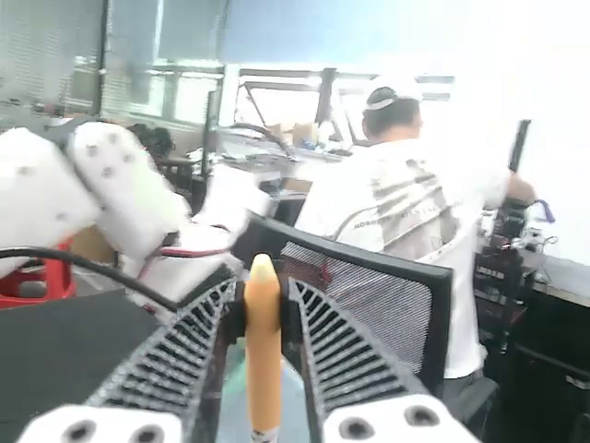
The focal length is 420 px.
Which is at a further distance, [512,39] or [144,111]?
[144,111]

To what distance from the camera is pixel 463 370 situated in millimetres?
833

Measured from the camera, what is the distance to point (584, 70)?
1.926 meters

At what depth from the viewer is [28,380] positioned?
19.24 inches

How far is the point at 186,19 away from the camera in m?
3.681

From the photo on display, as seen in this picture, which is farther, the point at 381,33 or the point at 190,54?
the point at 190,54

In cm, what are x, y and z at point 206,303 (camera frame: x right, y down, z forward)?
(-2.3, 2.4, 11.6)

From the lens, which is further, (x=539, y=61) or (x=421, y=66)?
(x=421, y=66)

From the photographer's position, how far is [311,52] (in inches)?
121.84

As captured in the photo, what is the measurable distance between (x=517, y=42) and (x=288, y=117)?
1591mm

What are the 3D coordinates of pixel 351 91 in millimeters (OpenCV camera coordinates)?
(424, -842, 2875)

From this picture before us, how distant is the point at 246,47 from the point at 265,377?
366.4 cm

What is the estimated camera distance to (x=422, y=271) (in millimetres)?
620

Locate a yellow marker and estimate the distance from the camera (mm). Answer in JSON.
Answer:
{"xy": [262, 350], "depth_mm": 133}

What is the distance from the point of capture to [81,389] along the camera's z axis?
19.19 inches

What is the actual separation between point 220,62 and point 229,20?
358 mm

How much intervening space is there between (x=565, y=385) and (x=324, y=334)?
1682mm

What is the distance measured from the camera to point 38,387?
481 mm
